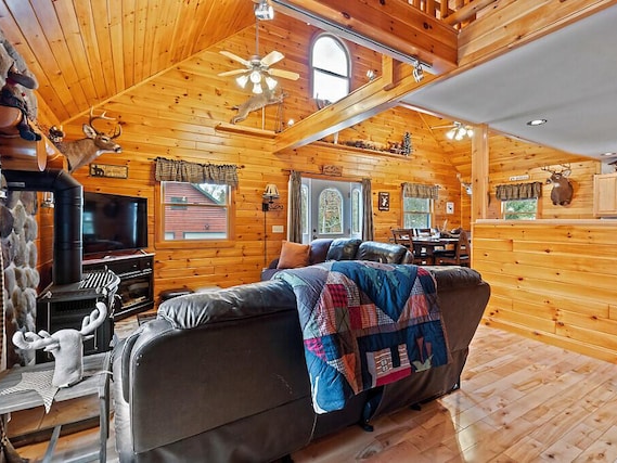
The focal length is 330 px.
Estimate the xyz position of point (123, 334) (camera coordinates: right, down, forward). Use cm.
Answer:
(-200, 111, 368)

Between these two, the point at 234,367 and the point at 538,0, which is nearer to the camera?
the point at 234,367

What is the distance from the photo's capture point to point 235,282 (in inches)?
225

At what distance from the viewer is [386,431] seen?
1865 millimetres

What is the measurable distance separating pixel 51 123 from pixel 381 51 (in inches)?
144

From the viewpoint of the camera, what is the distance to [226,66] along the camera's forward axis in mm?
5608

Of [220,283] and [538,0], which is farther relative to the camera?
[220,283]

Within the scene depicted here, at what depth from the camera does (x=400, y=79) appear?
3111 millimetres

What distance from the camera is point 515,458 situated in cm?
163

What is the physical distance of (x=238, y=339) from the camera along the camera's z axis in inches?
52.4

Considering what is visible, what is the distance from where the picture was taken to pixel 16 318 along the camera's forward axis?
2177 mm

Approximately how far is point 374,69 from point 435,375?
23.1 feet

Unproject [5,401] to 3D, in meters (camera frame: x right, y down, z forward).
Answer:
(-1.14, 0.64, 1.30)

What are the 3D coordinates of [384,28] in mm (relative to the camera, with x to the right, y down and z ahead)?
(528, -1402, 2284)

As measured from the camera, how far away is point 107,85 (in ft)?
13.5

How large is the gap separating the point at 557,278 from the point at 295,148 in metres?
4.15

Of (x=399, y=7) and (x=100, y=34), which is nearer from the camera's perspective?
(x=399, y=7)

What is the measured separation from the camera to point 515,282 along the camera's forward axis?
136 inches

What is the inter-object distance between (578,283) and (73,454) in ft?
12.9

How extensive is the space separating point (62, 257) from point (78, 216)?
0.33 metres

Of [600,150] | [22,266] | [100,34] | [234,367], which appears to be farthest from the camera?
[600,150]

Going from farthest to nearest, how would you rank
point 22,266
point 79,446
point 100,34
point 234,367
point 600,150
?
point 600,150, point 100,34, point 22,266, point 79,446, point 234,367

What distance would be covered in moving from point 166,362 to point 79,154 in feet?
11.6
